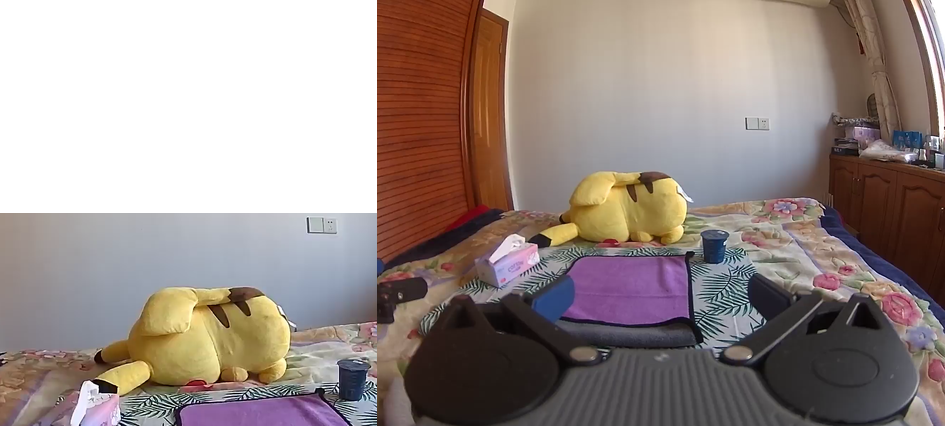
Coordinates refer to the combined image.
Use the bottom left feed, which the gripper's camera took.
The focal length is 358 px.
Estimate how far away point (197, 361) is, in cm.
75.4
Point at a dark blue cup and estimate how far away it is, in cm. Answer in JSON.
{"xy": [352, 379], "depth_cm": 58.7}
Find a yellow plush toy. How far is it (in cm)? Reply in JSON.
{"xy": [203, 344], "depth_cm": 75.9}
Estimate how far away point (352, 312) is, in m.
1.708
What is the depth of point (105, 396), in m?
0.562
